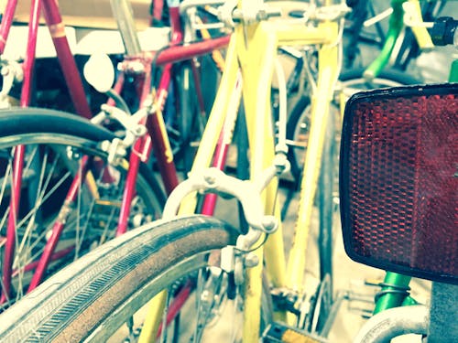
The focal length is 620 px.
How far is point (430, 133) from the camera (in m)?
0.631
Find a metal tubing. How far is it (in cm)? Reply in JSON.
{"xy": [312, 157], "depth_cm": 110.3}
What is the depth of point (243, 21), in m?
0.904
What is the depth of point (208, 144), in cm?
89.8
